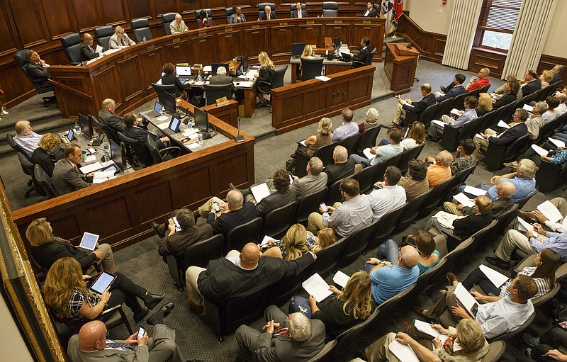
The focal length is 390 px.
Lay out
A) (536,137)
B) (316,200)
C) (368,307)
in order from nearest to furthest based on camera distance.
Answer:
1. (368,307)
2. (316,200)
3. (536,137)

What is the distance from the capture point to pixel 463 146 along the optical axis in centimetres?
542

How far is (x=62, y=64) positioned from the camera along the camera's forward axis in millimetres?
8922

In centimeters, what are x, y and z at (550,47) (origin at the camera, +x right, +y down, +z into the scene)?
(691, -345, 1008)

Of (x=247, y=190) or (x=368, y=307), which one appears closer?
(x=368, y=307)

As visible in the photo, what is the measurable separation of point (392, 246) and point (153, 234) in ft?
9.56

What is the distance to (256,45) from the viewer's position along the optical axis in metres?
10.8

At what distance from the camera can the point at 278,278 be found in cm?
325

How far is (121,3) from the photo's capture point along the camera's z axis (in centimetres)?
980

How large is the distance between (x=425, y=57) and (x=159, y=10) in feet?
27.6

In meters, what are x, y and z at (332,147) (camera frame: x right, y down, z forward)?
(0.71, -0.49, 5.72)

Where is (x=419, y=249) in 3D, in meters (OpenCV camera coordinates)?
(1.22, 0.62, 3.48)

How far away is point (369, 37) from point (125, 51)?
6.98m

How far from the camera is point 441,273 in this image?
377 cm

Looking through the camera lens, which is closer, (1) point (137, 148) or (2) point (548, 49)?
(1) point (137, 148)

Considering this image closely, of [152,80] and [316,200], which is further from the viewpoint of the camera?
[152,80]

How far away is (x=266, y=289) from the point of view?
3.39 meters

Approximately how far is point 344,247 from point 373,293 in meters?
0.65

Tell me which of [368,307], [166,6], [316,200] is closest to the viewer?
[368,307]

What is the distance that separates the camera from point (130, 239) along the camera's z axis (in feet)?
15.6

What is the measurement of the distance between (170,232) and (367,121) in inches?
143

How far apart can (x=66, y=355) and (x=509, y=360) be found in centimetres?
337

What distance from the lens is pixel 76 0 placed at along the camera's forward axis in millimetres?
8789
